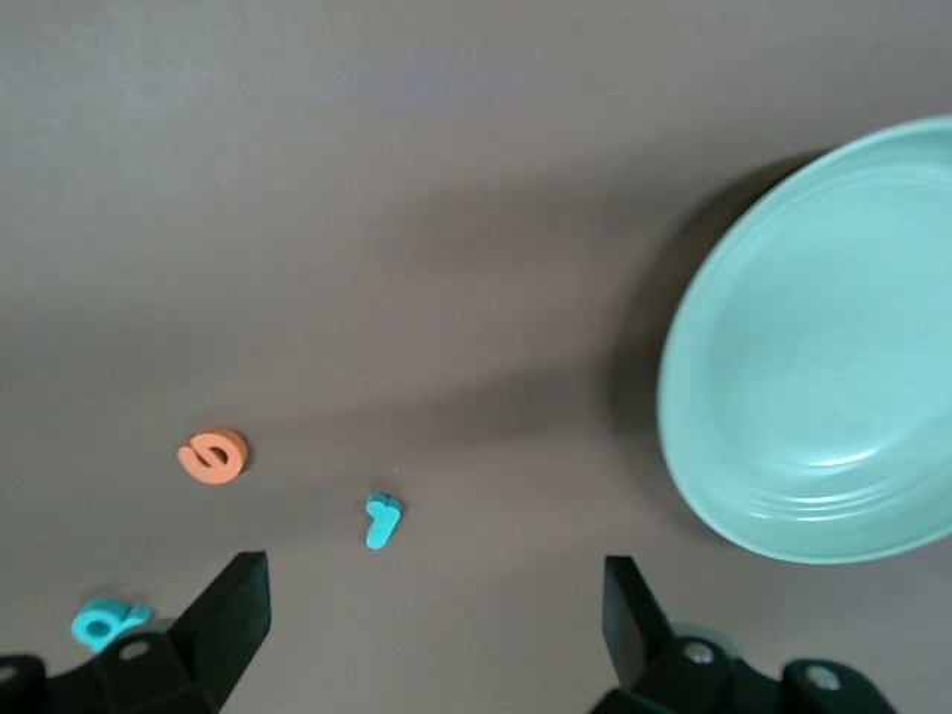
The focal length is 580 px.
**Along the hand's own axes, what displacement gets it to the pale green plate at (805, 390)?
A. 16.2 centimeters right, 3.3 centimeters up and 10.3 centimeters forward
B. 16.2 centimeters right, 3.3 centimeters down and 10.3 centimeters forward
C. 16.2 centimeters left, 3.3 centimeters up and 10.3 centimeters forward
D. 16.2 centimeters left, 3.3 centimeters down and 10.3 centimeters forward**
A.

